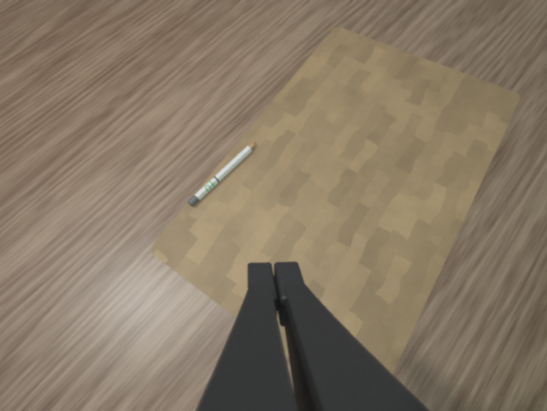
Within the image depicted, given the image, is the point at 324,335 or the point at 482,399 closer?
the point at 324,335

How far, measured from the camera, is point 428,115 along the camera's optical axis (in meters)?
0.391

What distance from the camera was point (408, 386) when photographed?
270 mm

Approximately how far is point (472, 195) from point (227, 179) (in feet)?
0.867

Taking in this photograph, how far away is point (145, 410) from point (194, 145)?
27.5 cm

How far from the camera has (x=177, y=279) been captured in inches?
11.79

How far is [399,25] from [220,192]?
36.3 centimetres

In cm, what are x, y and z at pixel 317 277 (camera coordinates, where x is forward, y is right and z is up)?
(30.5, 4.1, -7.1)

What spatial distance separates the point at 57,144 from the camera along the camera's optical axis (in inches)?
14.33

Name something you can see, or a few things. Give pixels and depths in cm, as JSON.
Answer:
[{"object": "pencil", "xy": [220, 175], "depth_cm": 34.1}]

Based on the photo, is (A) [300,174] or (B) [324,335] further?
(A) [300,174]

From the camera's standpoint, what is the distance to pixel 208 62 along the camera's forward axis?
42.6 centimetres

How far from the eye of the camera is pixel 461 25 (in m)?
0.460

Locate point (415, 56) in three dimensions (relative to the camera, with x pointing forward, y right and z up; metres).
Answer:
(0.433, 0.189, 0.200)

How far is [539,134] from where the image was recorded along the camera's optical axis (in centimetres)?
38.2

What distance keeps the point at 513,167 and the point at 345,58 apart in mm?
239

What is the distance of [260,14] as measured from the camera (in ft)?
1.539

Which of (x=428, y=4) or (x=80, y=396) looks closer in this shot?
(x=80, y=396)
